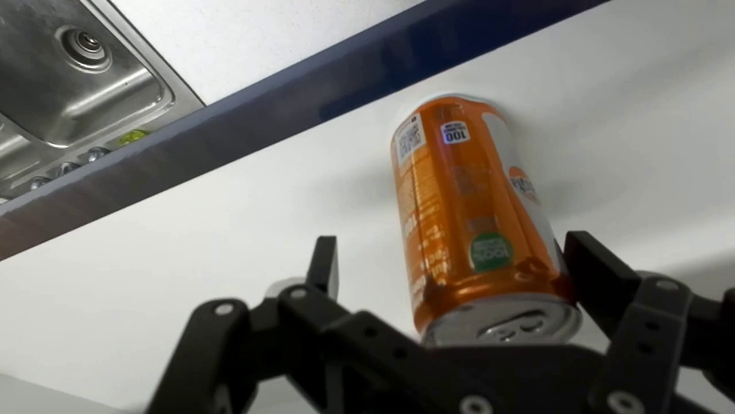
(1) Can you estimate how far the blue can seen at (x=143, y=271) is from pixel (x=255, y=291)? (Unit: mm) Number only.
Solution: Not in frame
(2) Straight-line distance, pixel (x=641, y=251) to pixel (x=582, y=237)? (Unit: mm) Number only.
Solution: 164
(3) Pixel (x=495, y=183) vs pixel (x=186, y=42): is the first one farther from the camera?
Solution: No
(4) At which pixel can you see the can, and how far away, in mm?
Solution: (x=465, y=190), 156 mm
